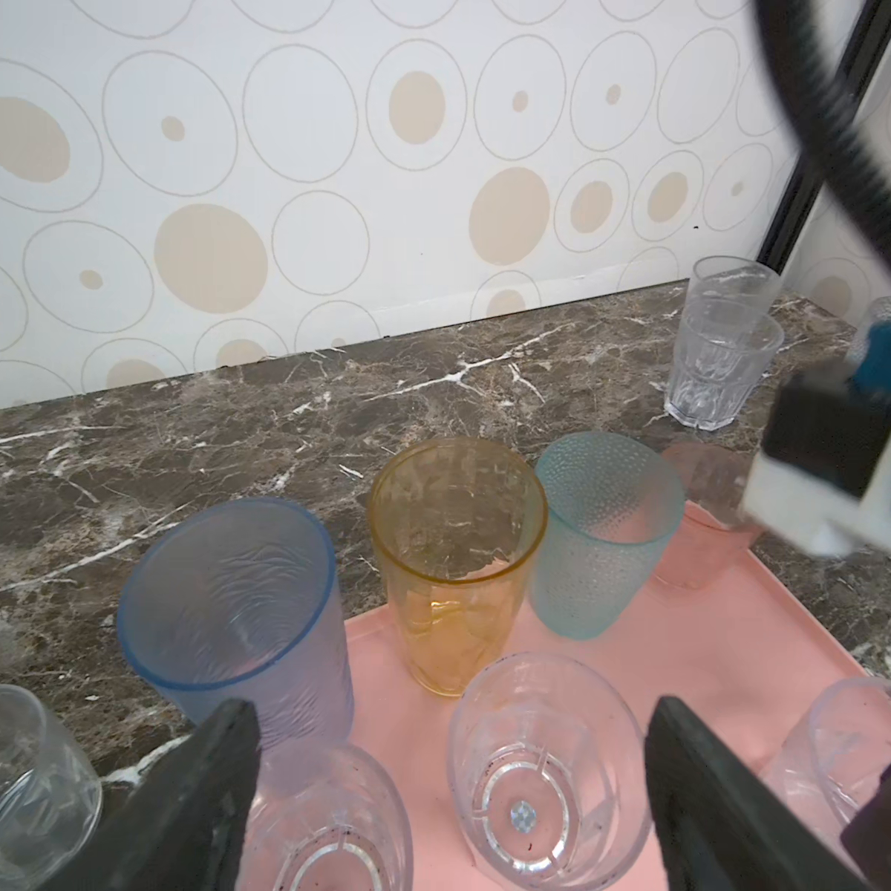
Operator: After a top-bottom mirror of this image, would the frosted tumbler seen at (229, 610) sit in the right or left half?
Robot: left
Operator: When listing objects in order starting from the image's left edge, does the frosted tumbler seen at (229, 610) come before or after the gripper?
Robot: before
